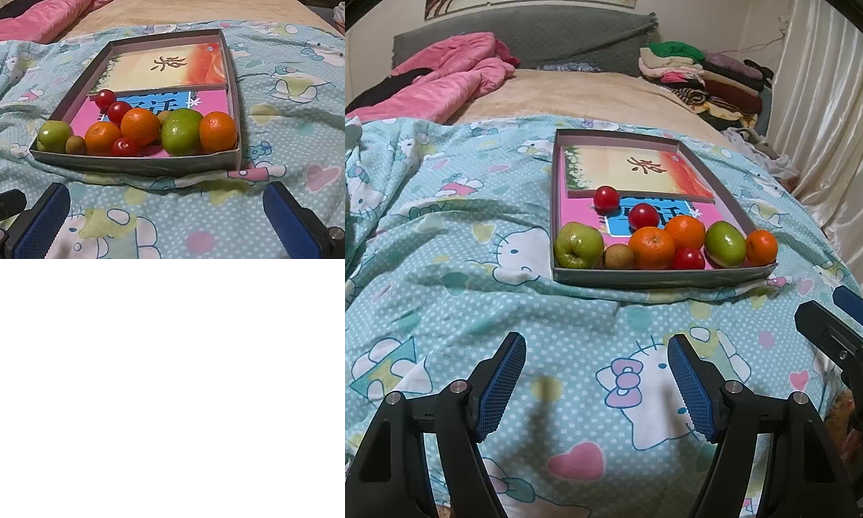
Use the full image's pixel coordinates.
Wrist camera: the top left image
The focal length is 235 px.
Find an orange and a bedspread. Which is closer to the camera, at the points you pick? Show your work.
Orange: pixel (218, 131), depth ≈ 18.7 cm
Bedspread: pixel (323, 124), depth ≈ 23.1 cm
Comparison: 18.7 < 23.1
Closer: orange
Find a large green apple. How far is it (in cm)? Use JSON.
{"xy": [181, 132], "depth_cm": 21.1}
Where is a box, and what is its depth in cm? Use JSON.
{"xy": [140, 161], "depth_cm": 20.3}
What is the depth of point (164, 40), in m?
0.438
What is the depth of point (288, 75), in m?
0.295
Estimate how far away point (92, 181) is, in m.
0.222
